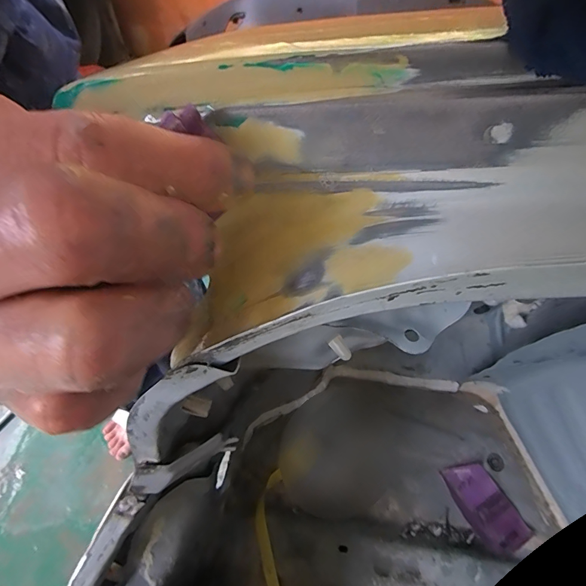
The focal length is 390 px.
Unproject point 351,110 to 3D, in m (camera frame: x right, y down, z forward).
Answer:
(0.016, -0.051, 0.109)

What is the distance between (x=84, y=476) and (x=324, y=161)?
111.0 centimetres

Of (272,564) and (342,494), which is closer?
(272,564)

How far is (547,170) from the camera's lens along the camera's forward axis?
10.8cm

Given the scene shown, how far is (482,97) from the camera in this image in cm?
10.0

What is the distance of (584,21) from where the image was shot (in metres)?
0.075

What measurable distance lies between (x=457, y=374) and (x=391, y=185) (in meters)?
0.553

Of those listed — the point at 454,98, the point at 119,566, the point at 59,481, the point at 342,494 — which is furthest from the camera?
the point at 59,481

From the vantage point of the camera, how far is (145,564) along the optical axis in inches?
11.86

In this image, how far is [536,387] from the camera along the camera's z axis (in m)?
0.510

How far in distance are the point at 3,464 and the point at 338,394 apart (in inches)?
35.56

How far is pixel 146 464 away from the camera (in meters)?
0.206

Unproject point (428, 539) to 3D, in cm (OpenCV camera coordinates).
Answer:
(17.5, 31.8, 50.4)

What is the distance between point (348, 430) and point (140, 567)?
346 mm

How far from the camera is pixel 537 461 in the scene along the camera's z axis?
0.528 metres

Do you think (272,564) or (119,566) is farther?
(272,564)

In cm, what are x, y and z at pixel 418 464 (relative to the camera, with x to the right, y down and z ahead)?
(17.7, 24.1, 54.9)

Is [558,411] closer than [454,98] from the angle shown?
No

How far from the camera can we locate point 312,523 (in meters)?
0.498

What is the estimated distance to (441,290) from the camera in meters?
0.090

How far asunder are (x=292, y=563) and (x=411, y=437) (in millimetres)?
229

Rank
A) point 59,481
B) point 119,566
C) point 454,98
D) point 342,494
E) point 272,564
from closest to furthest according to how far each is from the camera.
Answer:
point 454,98 < point 119,566 < point 272,564 < point 342,494 < point 59,481

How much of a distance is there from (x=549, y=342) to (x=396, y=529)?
0.307 metres
